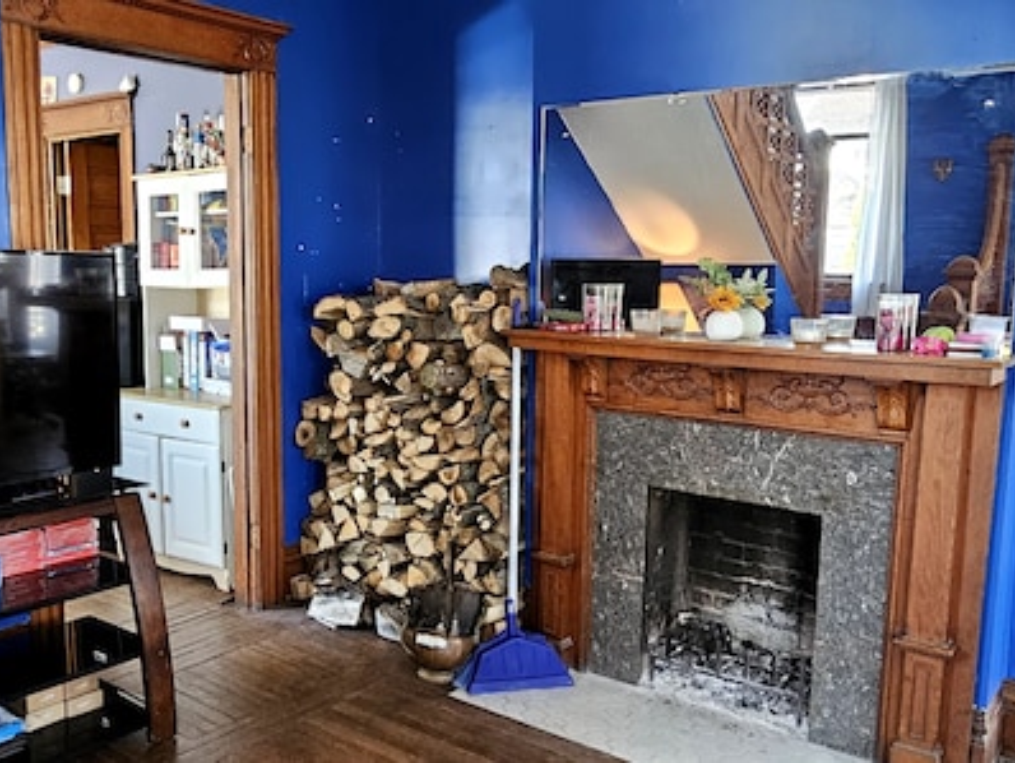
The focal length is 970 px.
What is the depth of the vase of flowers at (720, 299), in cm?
281.9
